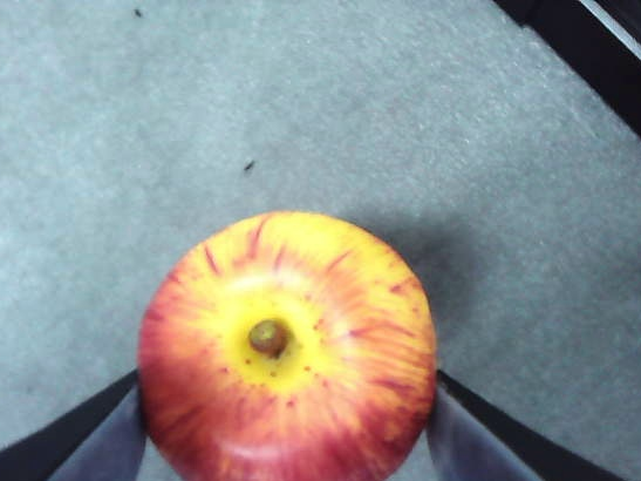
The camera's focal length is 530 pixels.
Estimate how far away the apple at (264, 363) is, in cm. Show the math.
Physical span ≈ 6.4 cm
Edges: (137, 363), (435, 363)
Apparent span = 435 - 137 = 298 px
Distance = focal length × physical span / apparent span = 530 × 6.4 / 298 = 11.4 cm
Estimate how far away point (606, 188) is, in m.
0.171
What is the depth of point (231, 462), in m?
0.103
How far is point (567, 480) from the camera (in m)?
0.082
